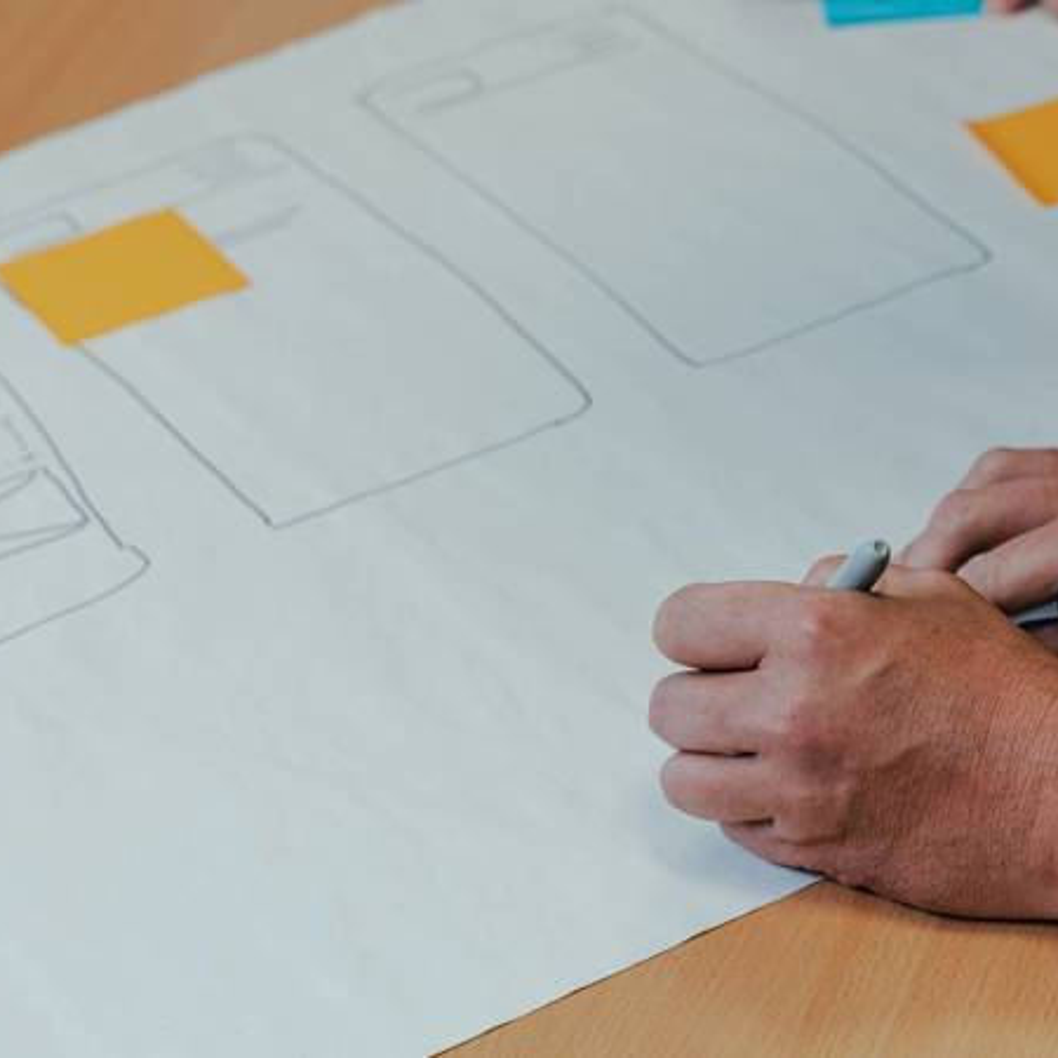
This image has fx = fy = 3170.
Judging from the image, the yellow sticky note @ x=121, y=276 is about 7.8 cm long.
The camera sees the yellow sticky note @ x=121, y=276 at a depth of 110.9 cm.
